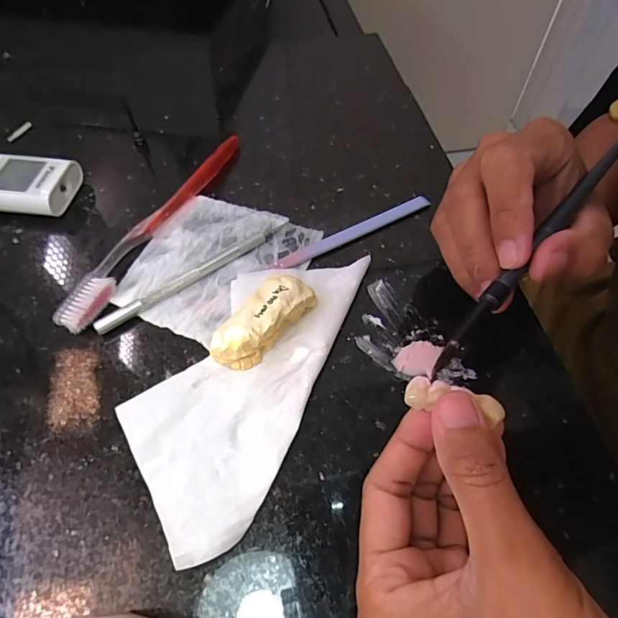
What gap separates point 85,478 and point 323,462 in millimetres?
115

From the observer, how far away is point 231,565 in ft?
0.602

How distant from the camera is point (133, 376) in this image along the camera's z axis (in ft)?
0.764

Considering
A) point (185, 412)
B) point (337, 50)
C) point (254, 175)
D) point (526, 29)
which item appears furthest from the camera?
point (526, 29)

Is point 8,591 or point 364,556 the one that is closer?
point 364,556

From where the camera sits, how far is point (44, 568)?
0.604 ft

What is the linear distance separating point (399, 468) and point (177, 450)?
0.362 ft

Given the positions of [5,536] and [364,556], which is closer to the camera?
[364,556]

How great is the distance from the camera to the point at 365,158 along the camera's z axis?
329 millimetres

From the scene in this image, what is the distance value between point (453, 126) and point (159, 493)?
161.7 centimetres

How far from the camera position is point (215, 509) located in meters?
0.191

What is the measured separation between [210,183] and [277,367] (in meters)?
0.162

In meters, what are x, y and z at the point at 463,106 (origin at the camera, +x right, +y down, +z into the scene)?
(0.537, -0.701, 1.469)

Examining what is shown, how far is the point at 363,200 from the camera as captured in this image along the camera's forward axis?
1.007ft

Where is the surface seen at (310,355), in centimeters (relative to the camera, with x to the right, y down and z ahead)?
(0.1, 2.5, 22.9)

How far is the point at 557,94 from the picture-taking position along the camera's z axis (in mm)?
1381

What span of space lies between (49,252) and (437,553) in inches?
11.20

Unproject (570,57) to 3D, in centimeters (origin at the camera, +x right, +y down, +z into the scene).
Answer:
(79.1, -76.3, 128.5)

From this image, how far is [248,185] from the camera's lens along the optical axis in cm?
31.7

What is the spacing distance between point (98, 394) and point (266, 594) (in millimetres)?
130

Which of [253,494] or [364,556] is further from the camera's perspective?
[253,494]

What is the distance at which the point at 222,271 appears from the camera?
271 mm

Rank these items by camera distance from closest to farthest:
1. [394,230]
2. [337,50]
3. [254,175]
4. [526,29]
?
[394,230]
[254,175]
[337,50]
[526,29]
